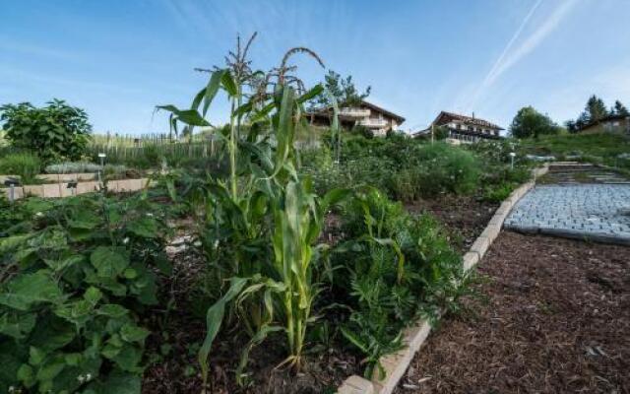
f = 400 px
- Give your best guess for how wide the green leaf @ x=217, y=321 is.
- ~0.07 m
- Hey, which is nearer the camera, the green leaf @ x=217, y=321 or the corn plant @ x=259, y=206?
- the green leaf
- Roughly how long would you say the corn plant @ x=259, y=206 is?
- ~1.89 m
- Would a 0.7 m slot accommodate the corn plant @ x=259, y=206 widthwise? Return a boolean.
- false
